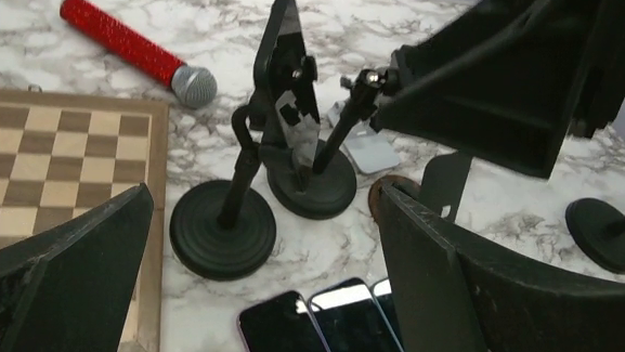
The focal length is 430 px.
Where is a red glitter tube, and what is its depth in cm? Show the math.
Location: (87, 17)
Endpoints: (112, 51), (127, 27)
Span in the image = √((127 − 112)² + (51 − 27)²) = 28 px
Real span ≈ 3.6 cm
Depth = focal length × real span / span in the image = 430 × 3.6 / 28 = 55.3 cm
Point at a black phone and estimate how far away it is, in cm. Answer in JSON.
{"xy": [286, 348], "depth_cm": 39.3}
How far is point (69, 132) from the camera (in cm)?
44.6
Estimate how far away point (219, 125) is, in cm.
53.6
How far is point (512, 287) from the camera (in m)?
0.065
